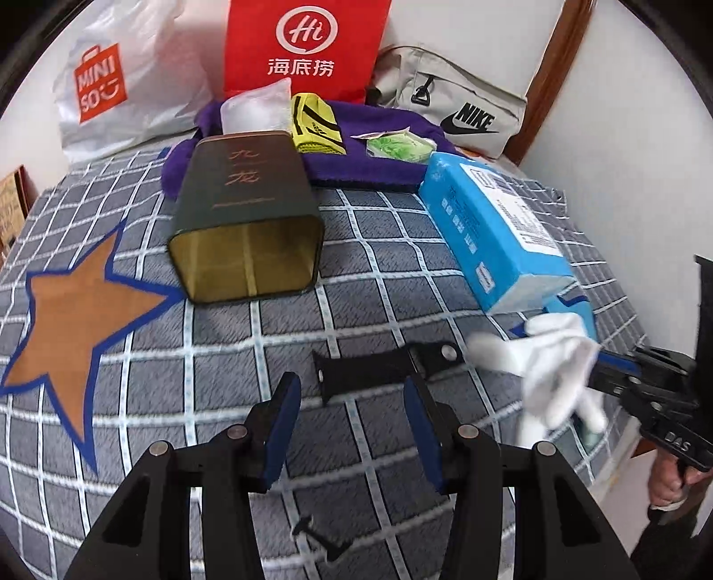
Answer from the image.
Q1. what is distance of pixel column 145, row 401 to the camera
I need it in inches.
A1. 4.3 in.

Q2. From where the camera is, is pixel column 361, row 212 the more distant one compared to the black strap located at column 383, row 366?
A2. Yes.

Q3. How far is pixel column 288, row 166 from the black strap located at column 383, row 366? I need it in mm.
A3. 131 mm.

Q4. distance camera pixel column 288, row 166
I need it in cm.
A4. 14.5 cm.

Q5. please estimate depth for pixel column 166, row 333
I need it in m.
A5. 0.135 m.

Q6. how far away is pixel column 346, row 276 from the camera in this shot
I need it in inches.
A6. 7.3 in.

